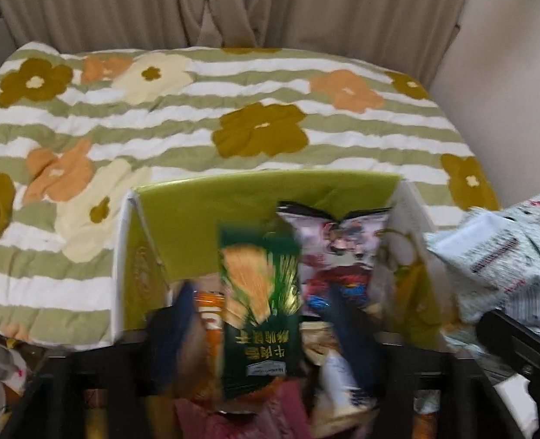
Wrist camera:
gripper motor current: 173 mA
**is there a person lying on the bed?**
no, nobody's there

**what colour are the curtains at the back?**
beige-brown

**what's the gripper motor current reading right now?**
173 mA

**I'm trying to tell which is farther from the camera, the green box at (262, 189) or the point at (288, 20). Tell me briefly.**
The point at (288, 20) is farther.

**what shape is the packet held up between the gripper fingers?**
rectangular

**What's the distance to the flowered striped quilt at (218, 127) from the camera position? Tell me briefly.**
About 668 millimeters.

